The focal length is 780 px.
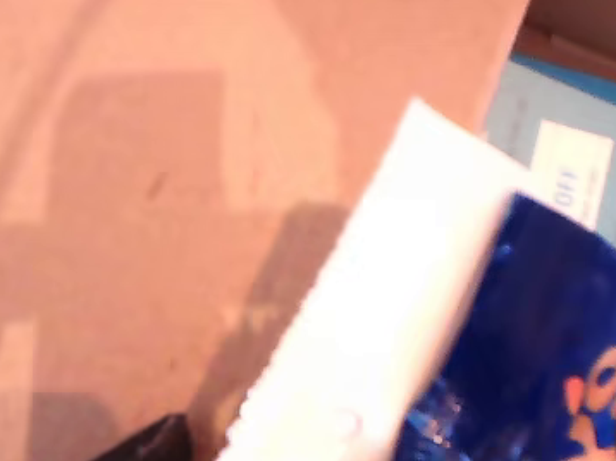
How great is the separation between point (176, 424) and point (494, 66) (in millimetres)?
85

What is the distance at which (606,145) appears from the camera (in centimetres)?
20.8

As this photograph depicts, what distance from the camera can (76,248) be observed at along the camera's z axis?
134 millimetres

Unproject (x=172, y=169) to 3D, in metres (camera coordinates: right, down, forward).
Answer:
(-0.023, -0.010, 0.136)

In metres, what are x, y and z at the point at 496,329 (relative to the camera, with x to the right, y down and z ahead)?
(0.031, 0.016, 0.127)

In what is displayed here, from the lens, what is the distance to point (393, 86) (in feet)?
0.462

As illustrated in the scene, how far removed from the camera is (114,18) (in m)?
0.137

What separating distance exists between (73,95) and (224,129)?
0.025 metres

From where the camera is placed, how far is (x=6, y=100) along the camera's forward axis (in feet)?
0.442

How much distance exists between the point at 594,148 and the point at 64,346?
5.76 inches

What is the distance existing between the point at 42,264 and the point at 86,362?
1.8cm

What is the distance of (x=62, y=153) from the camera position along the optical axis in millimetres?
135

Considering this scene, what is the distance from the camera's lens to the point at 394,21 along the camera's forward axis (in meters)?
0.142

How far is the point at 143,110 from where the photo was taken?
13.6 centimetres

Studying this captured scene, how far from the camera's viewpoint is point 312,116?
0.139 metres

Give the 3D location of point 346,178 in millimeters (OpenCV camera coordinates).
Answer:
(7, -9, 138)

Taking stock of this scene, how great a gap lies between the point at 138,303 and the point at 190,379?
0.015 meters
